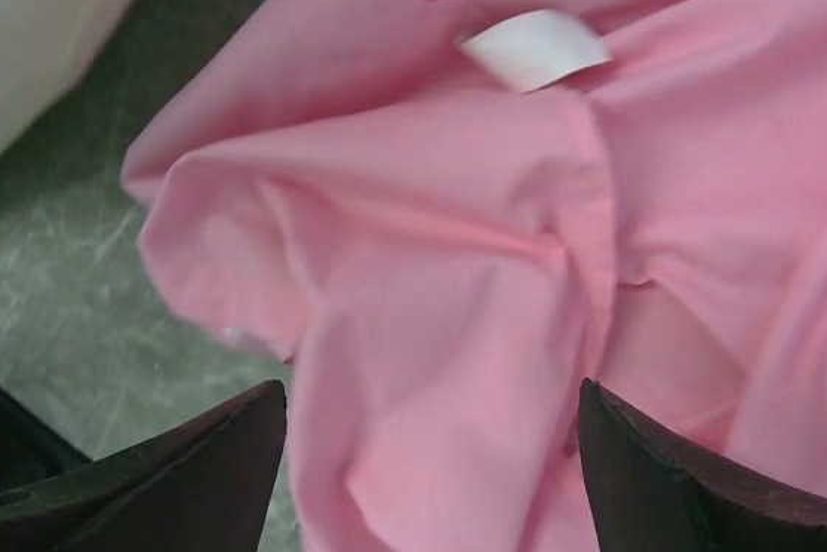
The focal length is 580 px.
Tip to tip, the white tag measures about four centimetres.
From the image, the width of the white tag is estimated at three centimetres.
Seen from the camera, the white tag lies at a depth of twenty-two centimetres.
